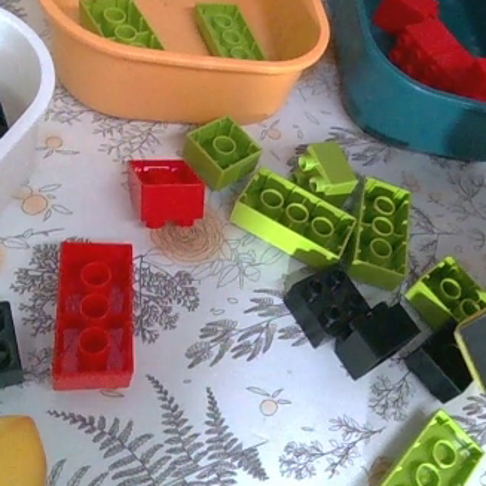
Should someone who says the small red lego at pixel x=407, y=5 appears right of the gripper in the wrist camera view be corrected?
no
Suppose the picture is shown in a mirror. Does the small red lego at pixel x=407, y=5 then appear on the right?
no
